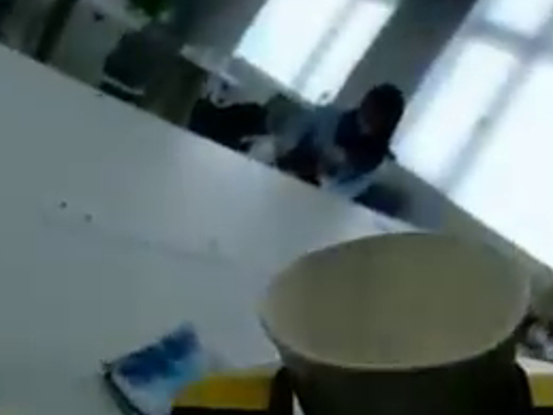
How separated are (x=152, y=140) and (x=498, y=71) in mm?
2460

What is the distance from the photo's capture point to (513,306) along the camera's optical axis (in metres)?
0.09

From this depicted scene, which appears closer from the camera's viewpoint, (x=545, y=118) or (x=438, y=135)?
(x=545, y=118)

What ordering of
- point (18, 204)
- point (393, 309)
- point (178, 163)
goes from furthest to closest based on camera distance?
point (178, 163)
point (18, 204)
point (393, 309)

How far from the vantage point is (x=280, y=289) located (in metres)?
0.11

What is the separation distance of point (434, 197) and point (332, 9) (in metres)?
2.07

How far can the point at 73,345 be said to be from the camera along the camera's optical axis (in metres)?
0.32

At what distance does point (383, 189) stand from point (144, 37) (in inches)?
71.27

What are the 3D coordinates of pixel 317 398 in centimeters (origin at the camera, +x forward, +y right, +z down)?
(9.5, 0.7, 4.3)

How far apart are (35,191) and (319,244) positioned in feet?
2.00

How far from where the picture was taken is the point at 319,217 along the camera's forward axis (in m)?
1.15

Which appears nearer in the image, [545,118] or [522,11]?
[545,118]

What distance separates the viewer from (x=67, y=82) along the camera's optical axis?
874mm

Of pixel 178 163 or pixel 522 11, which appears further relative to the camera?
pixel 522 11

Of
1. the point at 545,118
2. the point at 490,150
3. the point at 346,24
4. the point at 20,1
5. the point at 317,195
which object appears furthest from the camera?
the point at 346,24

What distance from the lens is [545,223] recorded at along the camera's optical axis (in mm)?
2168

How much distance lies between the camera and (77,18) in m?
2.59

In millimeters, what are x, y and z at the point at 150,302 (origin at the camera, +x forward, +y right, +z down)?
(437, -129, 94)

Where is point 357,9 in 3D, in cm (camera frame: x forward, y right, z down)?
(354.2, 63.4, -167.0)

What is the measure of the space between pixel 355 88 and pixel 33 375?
10.858ft

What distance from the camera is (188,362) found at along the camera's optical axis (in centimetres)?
36.4

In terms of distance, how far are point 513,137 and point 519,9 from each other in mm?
962

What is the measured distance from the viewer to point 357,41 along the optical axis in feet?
11.30
